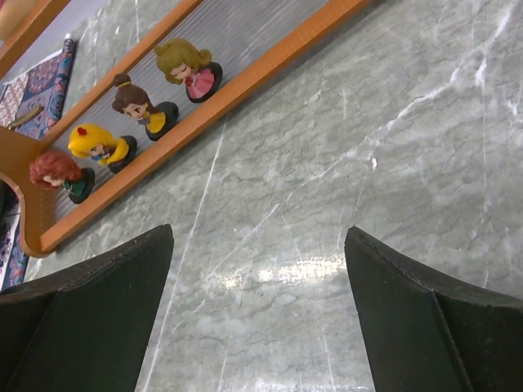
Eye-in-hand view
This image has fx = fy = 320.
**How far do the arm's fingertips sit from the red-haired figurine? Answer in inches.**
11.9 in from the fingertips.

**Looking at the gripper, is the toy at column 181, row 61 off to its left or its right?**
My answer: left.

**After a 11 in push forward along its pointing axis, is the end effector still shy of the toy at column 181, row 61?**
no

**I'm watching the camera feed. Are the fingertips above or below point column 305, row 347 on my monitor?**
The fingertips appear above point column 305, row 347 in the image.

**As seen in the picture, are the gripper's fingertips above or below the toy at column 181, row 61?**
In the picture, the gripper's fingertips are below the toy at column 181, row 61.

